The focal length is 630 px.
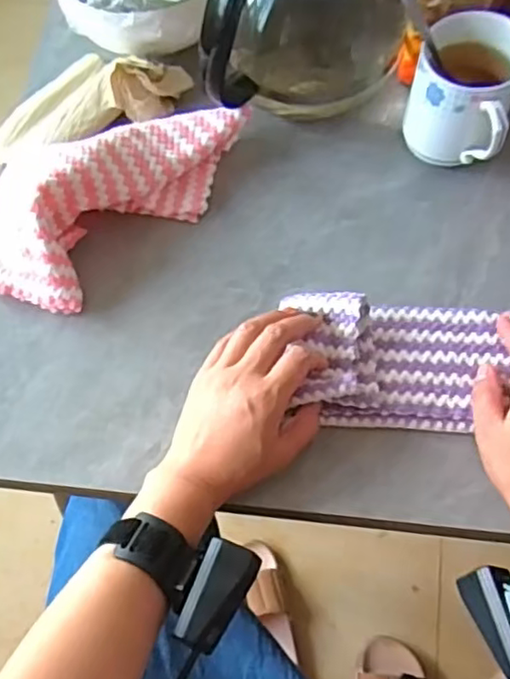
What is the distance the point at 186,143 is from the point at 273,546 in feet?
2.305

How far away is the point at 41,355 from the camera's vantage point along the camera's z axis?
0.520 meters

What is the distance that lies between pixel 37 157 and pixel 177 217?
5.02 inches

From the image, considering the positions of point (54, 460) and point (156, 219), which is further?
point (156, 219)

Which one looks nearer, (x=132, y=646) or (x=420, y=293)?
(x=132, y=646)

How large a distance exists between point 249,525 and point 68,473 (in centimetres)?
60.3

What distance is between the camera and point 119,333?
1.720 ft

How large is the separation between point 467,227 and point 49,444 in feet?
1.276

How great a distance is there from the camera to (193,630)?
0.368 m

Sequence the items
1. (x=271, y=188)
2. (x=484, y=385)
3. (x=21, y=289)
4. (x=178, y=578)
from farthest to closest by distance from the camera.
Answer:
(x=271, y=188) → (x=21, y=289) → (x=484, y=385) → (x=178, y=578)

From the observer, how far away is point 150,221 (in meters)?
0.573

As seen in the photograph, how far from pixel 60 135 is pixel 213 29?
173 mm

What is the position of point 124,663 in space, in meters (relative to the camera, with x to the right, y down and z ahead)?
(-0.075, 0.188, 0.342)

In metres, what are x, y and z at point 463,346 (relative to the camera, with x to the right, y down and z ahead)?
(0.155, 0.008, 0.502)

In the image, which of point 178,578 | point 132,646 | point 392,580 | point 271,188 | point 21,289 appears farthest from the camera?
point 392,580

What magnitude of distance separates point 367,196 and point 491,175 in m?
0.104

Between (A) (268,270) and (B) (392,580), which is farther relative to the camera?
(B) (392,580)

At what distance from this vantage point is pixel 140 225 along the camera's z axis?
571mm

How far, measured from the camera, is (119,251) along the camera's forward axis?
22.04 inches

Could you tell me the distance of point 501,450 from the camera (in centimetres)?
44.0

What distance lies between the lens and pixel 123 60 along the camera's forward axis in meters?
0.596

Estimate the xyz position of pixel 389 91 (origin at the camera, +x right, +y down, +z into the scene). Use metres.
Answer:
(0.117, -0.220, 0.619)

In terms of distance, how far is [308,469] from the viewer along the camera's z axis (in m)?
0.475
